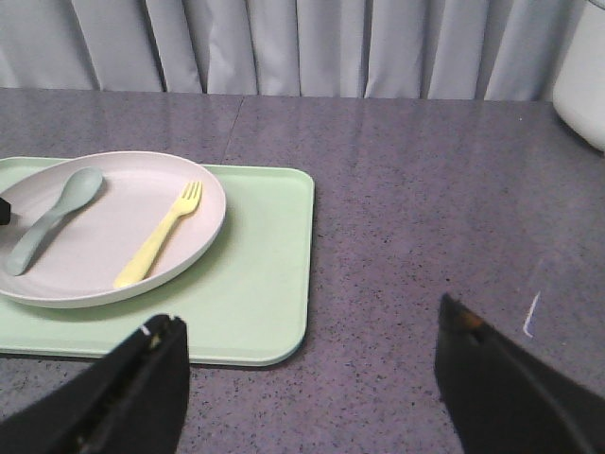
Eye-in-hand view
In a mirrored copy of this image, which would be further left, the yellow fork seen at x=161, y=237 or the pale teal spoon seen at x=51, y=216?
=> The yellow fork
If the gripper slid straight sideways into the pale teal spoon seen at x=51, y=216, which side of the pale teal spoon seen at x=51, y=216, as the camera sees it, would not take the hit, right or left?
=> Left
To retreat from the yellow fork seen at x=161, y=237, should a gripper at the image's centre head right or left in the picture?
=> Right
